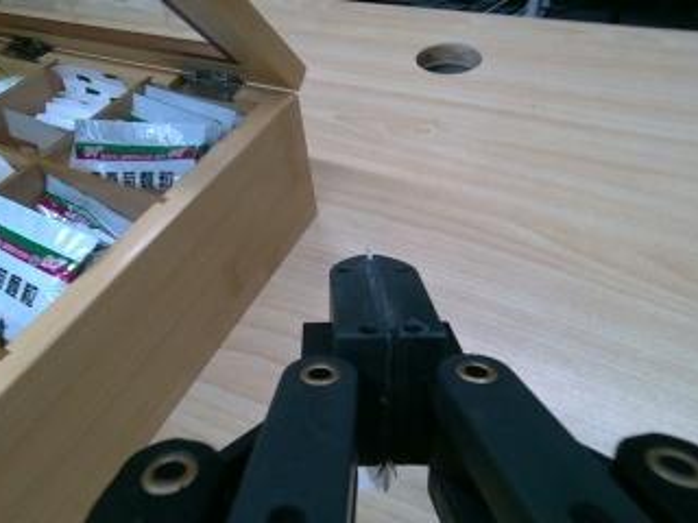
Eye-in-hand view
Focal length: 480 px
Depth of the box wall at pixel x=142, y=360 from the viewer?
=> That's 0.168 meters.
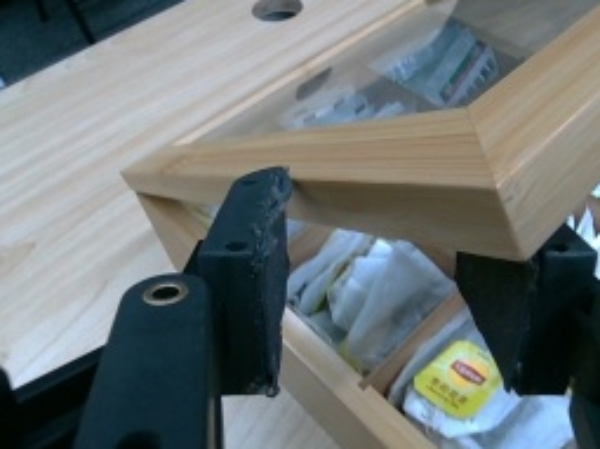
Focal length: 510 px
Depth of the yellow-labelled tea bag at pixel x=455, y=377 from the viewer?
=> That's 0.196 meters.
